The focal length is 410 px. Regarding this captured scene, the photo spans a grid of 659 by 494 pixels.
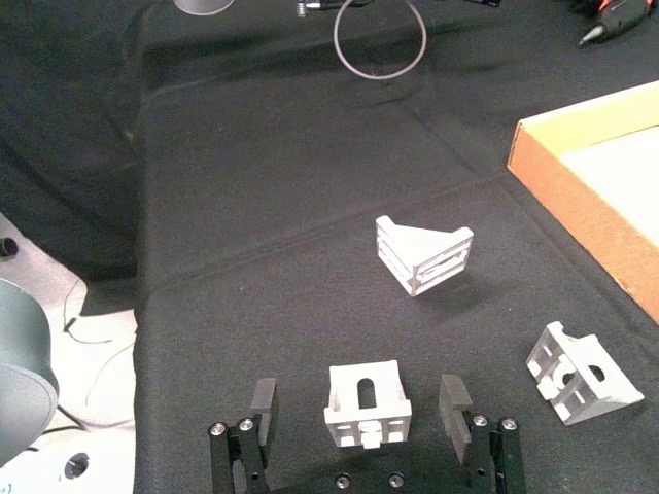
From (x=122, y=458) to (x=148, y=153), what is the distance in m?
0.510

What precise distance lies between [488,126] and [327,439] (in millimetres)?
278

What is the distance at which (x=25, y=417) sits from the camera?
268 millimetres

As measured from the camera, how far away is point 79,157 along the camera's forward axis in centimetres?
89.5

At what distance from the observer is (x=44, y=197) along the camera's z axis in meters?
0.939

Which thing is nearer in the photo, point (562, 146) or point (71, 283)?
point (562, 146)

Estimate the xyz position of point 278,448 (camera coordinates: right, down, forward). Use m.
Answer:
(-0.024, 0.097, 0.196)

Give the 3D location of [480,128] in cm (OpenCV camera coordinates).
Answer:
(12.7, -10.0, 33.8)

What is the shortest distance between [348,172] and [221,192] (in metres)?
0.101

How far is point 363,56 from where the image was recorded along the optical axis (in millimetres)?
433

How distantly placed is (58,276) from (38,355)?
3.988ft

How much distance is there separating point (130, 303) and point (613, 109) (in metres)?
1.188

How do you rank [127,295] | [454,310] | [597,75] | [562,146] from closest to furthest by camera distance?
[454,310] → [562,146] → [597,75] → [127,295]

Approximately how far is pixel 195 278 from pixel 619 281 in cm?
25.8

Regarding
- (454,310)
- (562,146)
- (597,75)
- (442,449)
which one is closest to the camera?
(442,449)

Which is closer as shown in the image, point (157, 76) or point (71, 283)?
point (157, 76)

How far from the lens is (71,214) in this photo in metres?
0.994

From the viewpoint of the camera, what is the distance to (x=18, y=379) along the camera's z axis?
0.804 ft

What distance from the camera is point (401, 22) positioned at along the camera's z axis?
476 mm

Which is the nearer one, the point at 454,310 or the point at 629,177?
the point at 454,310

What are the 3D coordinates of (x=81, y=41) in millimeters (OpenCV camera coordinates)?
(-455, -381, 740)

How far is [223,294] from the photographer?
0.257 meters

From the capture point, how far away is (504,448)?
12.4 cm
